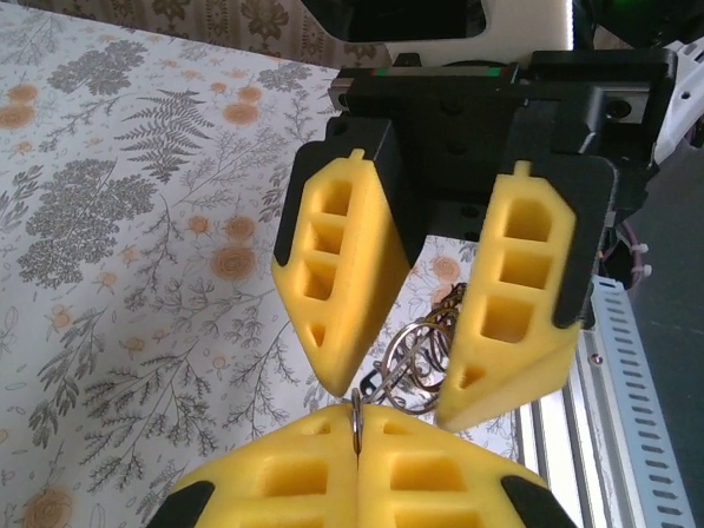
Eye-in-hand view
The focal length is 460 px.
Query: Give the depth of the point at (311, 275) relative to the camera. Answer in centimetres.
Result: The depth is 13.2 centimetres.
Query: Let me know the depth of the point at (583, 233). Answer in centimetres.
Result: 10.1 centimetres.
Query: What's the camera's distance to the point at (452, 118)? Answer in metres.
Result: Its depth is about 0.130 metres.
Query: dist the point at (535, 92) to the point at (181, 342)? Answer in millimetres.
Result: roughly 326 millimetres
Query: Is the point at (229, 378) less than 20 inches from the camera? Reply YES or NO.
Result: YES
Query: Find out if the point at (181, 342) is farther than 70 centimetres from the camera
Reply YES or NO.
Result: NO
